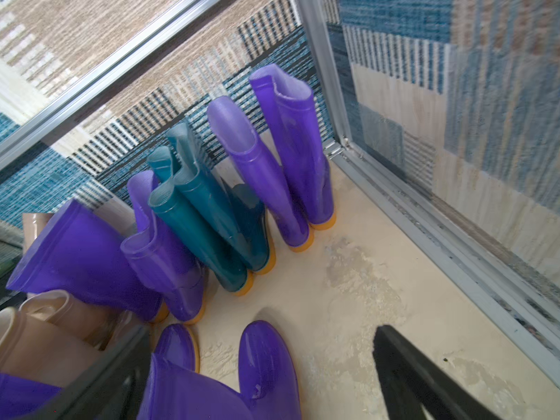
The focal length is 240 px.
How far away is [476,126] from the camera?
296mm

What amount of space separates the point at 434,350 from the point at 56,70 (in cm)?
71.7

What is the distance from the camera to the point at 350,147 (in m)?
0.644

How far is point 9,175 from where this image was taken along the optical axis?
441 millimetres

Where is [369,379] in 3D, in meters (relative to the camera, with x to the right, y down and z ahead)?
(0.121, 0.216, 0.336)

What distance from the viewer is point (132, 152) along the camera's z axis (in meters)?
0.513

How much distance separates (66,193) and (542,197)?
0.807m

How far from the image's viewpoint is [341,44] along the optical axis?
45.3cm

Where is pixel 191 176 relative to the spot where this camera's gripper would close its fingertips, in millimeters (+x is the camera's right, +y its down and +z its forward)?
(-103, -88, 188)

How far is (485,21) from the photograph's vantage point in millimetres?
223

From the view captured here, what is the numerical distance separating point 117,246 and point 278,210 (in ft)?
1.121

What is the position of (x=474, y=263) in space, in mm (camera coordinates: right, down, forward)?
(297, 76, 385)

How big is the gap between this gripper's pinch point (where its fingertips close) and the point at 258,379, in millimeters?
293

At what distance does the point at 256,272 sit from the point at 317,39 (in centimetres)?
46.0

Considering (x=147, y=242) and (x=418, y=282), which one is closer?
(x=147, y=242)

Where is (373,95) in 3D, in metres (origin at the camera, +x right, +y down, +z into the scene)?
(0.172, -0.200, 0.452)

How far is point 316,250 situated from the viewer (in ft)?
1.540

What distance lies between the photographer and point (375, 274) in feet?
1.335

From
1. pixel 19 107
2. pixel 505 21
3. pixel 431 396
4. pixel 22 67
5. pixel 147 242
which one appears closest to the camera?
pixel 431 396

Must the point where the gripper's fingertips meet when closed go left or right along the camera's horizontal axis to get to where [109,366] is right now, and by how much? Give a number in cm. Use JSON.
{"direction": "left", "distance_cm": 4.6}

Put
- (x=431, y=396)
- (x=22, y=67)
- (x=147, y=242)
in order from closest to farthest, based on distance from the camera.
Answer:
1. (x=431, y=396)
2. (x=147, y=242)
3. (x=22, y=67)

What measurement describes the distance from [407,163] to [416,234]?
0.133m

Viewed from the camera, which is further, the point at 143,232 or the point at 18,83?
the point at 18,83

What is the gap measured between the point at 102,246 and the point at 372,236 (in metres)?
0.506

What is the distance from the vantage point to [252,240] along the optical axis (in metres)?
0.436

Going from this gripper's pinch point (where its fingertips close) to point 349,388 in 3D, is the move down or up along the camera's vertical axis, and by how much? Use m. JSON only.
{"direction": "down", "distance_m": 0.181}

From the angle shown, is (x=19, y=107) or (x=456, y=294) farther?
(x=19, y=107)
